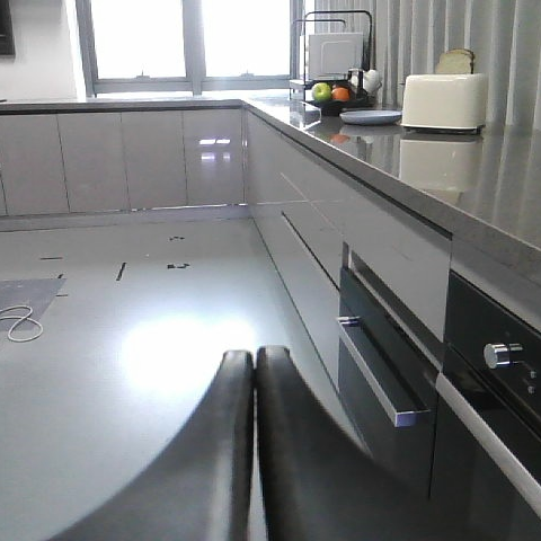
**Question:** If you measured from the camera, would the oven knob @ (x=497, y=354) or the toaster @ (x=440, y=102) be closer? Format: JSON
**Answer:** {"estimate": "oven knob"}

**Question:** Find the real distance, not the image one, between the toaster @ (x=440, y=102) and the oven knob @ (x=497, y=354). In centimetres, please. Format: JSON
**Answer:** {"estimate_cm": 103.4}

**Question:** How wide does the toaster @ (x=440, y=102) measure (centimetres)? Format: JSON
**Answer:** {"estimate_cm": 14.9}

